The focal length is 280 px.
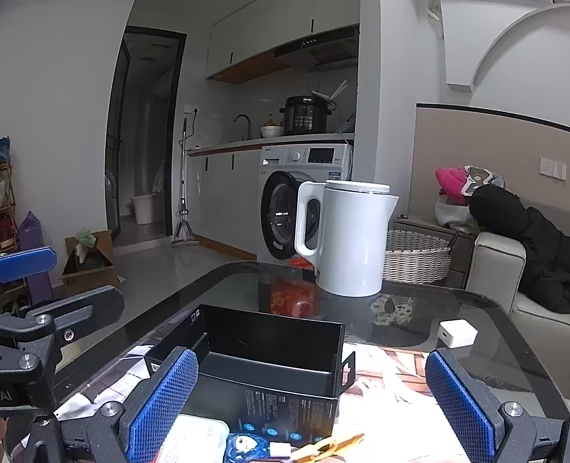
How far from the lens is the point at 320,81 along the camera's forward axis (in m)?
2.000

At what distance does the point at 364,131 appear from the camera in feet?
4.064

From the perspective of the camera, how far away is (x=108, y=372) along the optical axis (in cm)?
27.1

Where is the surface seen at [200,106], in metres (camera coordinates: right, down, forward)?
(-0.868, -1.278, 2.526)

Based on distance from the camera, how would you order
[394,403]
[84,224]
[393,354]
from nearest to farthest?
1. [394,403]
2. [393,354]
3. [84,224]

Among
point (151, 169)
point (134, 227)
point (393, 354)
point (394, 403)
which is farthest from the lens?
point (151, 169)

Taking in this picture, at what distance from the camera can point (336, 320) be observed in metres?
0.440

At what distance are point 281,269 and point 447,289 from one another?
0.415 meters

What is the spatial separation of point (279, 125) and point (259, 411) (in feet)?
7.752

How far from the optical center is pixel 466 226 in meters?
1.102

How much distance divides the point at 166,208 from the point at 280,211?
1.444m

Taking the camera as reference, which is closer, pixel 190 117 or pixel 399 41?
pixel 399 41

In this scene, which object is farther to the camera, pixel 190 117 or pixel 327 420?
pixel 190 117

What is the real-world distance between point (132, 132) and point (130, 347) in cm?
382.0

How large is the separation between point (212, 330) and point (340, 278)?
0.298 meters

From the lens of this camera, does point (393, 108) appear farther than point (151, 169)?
No

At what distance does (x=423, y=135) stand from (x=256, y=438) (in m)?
1.779

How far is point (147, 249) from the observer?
2358mm

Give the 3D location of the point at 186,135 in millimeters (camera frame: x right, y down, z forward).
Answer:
(-964, -958, 2504)

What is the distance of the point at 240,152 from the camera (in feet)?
6.507

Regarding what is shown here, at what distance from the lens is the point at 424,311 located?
1.535ft

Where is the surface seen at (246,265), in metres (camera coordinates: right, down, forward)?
(-0.099, 0.086, 0.711)

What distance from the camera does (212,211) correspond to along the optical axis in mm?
2354
